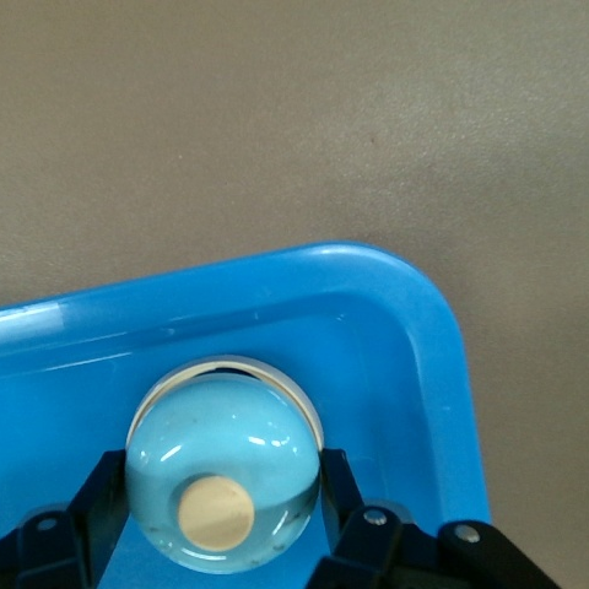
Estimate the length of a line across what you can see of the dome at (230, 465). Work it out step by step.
Real span ≈ 5.4 cm
Edges: (127, 461), (318, 470)
Span in pixels = √((318 - 127)² + (470 - 461)²) = 191 px
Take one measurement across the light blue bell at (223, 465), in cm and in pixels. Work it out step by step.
Real span ≈ 5.5 cm
Edges: (125, 465), (319, 465)
Span in pixels = 319 - 125 = 194 px
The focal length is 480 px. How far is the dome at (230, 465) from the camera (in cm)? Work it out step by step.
Distance = focal length · real span / span in pixels = 480 · 5.4 / 191 = 13.6 cm
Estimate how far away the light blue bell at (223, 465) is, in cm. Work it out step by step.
Distance = focal length · real span / span in pixels = 480 · 5.5 / 194 = 13.6 cm
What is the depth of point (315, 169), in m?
0.16
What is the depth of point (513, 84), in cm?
15.1
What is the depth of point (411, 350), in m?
0.13
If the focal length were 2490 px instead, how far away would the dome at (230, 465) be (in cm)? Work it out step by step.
Distance = focal length · real span / span in pixels = 2490 · 5.4 / 191 = 70.4 cm
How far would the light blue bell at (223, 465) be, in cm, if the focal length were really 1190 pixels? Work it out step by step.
Distance = focal length · real span / span in pixels = 1190 · 5.5 / 194 = 33.7 cm
